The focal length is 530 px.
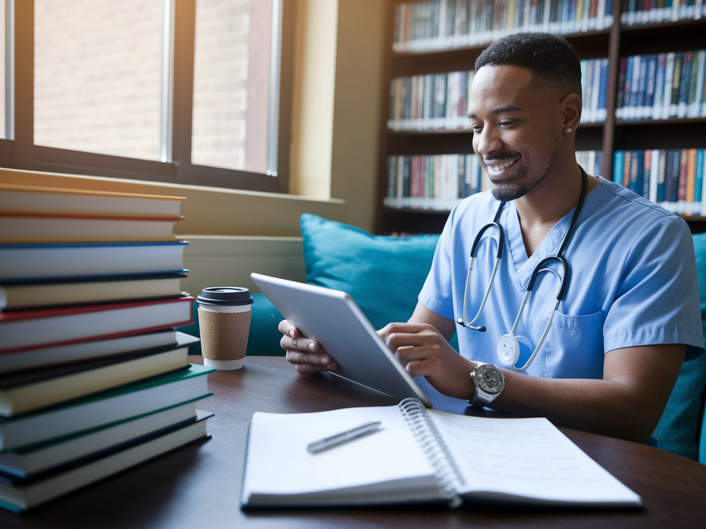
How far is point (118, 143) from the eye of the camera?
11.0 feet

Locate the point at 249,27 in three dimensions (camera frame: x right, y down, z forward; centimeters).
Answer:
(-56, -128, 285)

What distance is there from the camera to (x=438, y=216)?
2934 mm

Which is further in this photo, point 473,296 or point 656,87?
point 656,87

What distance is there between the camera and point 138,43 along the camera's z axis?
10.5 ft

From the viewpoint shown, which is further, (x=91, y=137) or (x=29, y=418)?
(x=91, y=137)

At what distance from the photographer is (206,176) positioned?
7.07ft

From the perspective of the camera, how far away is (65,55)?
3188mm

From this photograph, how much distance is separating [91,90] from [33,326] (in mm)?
3387

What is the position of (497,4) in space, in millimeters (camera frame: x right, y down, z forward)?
(689, -1242, 2486)

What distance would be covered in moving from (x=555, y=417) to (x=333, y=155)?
1.84m

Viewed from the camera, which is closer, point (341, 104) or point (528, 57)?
point (528, 57)

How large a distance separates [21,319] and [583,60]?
2.51 metres

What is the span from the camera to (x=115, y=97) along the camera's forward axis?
3.31m

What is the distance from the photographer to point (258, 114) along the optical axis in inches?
107

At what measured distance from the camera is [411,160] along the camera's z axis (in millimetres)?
2732

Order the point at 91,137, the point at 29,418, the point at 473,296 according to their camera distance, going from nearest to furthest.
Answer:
the point at 29,418 < the point at 473,296 < the point at 91,137

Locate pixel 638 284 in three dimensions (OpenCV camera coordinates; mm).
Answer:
(556, 38, 1006)

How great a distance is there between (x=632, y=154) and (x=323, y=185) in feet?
4.49

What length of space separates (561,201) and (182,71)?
60.3 inches

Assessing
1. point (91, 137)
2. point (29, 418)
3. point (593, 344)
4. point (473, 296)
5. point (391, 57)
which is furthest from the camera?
point (91, 137)

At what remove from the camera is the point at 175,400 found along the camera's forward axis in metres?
0.59

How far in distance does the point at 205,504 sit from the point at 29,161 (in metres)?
1.49
